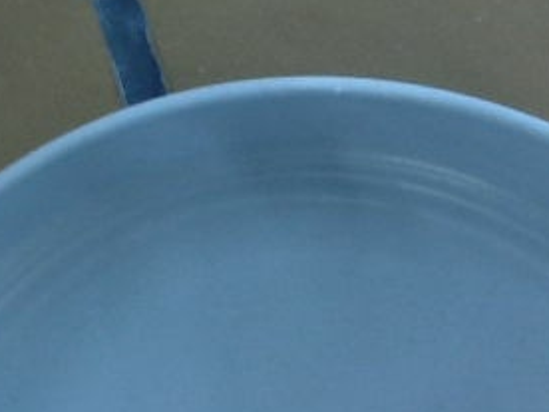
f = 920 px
the point at (12, 383) observed depth: 18.2 cm.
est. distance the point at (351, 259) to the point at (86, 134): 5.7 cm.
distance the point at (12, 383) to the point at (56, 78): 6.2 cm.
range the point at (118, 253) to the point at (20, 56): 4.8 cm.
lens-to-point at (56, 78) distance: 18.9 cm.
measured depth of the point at (351, 259): 18.1 cm.
